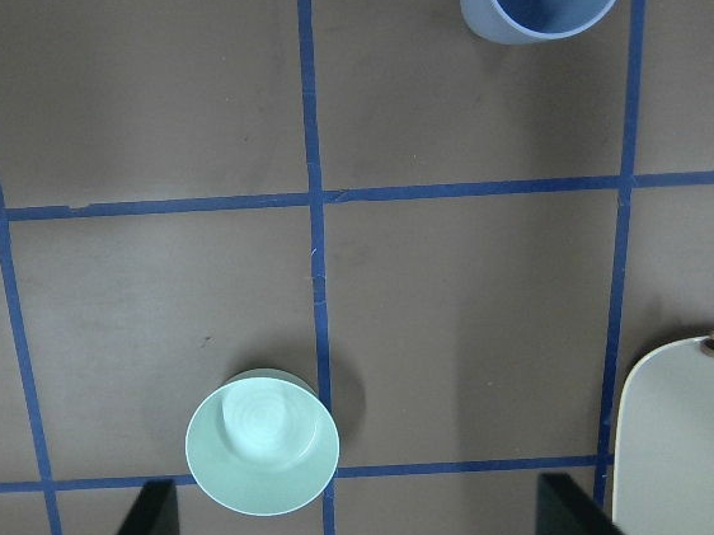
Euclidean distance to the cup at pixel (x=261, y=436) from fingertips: 35.5 centimeters.
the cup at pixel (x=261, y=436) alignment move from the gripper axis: 5.5 centimeters left, 11.5 centimeters down.
